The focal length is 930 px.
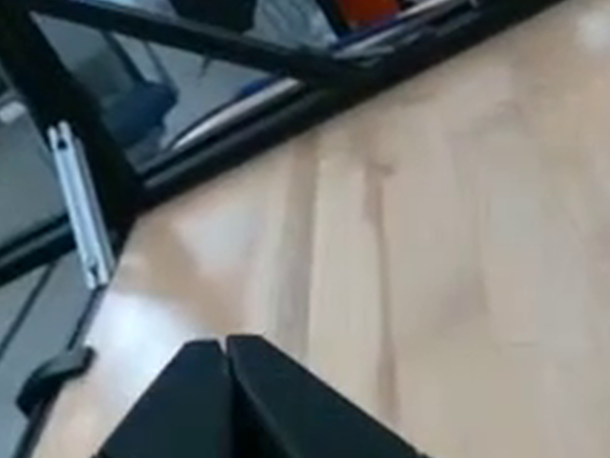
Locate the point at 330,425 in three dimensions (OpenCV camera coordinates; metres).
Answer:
(0.002, 0.017, 0.082)

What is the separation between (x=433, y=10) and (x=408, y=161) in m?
0.20

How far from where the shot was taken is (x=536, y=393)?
331mm

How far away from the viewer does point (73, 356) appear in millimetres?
509

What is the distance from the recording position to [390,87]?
61.8cm

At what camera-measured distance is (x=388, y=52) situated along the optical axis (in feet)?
2.10

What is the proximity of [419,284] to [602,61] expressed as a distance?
0.17 m

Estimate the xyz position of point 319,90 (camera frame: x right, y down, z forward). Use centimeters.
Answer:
(0.6, -9.4, 63.4)

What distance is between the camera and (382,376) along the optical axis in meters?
0.38

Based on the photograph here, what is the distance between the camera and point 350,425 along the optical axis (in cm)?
8.2

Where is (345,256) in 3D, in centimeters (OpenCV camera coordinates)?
(1.7, 1.3, 46.3)

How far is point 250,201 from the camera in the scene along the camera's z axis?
56.8 cm

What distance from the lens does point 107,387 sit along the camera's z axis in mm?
465

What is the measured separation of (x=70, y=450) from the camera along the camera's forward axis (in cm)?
43.2
